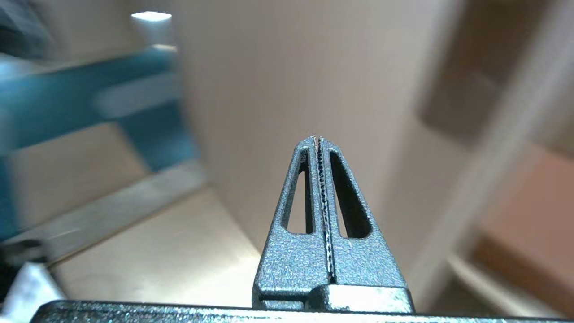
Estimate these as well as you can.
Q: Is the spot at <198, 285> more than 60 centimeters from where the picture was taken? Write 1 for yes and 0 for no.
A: 1
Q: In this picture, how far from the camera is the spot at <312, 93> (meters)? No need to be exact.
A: Roughly 0.49 meters.
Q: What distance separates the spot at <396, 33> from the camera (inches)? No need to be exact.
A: 13 inches, roughly.
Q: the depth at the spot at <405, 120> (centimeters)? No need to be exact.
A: I'd estimate 35 centimeters.
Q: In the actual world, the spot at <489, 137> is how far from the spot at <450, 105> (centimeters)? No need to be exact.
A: Just about 5 centimeters.
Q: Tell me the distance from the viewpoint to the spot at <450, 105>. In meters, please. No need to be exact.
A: It's about 0.29 meters away.
